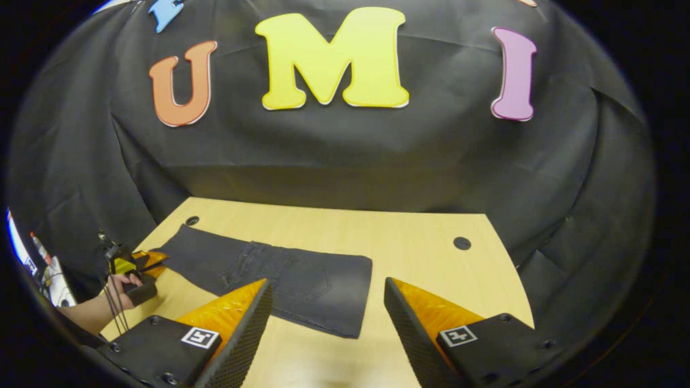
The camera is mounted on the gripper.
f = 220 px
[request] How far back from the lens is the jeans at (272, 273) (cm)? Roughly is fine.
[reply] 45
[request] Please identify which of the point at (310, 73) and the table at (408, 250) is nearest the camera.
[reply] point at (310, 73)
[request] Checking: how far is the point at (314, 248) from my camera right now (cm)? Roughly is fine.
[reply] 55
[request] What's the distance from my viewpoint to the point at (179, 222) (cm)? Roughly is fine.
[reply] 63
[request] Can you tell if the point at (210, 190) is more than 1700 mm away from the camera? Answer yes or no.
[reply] no
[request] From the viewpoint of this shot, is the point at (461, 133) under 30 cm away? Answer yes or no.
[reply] no
